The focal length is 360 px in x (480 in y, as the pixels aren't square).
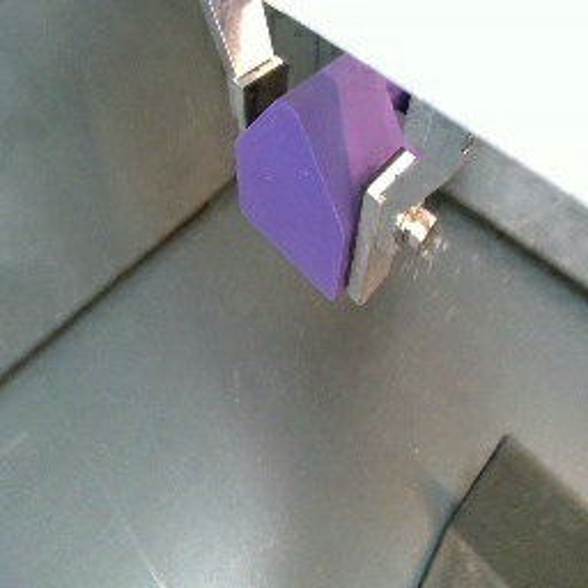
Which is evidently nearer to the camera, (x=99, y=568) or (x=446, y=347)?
(x=99, y=568)

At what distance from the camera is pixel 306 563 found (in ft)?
0.533

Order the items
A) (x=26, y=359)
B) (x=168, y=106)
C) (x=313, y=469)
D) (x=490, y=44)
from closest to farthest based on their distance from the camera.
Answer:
(x=490, y=44) → (x=313, y=469) → (x=26, y=359) → (x=168, y=106)

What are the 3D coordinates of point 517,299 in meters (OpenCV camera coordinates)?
(0.147, 0.002, 0.228)

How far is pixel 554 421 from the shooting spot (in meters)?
0.193

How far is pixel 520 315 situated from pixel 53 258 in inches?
11.08

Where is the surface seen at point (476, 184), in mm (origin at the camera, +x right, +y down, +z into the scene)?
(131, -58, 247)

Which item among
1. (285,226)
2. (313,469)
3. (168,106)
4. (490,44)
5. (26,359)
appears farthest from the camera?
(168,106)

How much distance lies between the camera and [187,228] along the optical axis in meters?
0.253

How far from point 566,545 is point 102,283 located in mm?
250

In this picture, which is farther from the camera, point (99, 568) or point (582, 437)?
point (582, 437)

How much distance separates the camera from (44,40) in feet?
0.648

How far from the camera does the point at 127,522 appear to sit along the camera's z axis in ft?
0.556

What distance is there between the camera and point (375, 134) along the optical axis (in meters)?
0.134

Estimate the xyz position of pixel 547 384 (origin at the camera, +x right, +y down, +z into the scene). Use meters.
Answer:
(0.148, 0.038, 0.202)

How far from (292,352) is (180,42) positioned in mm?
172

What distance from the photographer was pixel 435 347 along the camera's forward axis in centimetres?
21.2

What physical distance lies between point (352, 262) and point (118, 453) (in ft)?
0.461

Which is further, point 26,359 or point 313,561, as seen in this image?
point 26,359

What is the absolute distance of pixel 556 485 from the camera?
143 mm

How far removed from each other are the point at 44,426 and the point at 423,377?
208 mm

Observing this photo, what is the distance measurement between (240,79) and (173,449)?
5.40 inches

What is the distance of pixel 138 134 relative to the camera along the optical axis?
8.94 inches
